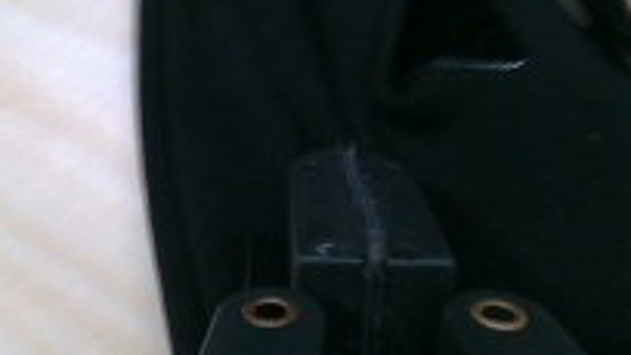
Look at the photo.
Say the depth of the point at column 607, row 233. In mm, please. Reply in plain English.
103 millimetres.
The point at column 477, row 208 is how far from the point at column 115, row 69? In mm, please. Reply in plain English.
~76 millimetres
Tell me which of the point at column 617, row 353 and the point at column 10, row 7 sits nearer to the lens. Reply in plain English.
The point at column 617, row 353 is the nearer one.
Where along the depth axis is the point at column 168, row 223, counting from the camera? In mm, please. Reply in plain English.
The camera is 105 millimetres from the point at column 168, row 223.
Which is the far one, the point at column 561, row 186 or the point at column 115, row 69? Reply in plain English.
The farther one is the point at column 115, row 69.
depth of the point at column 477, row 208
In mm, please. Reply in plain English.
106 millimetres or so.
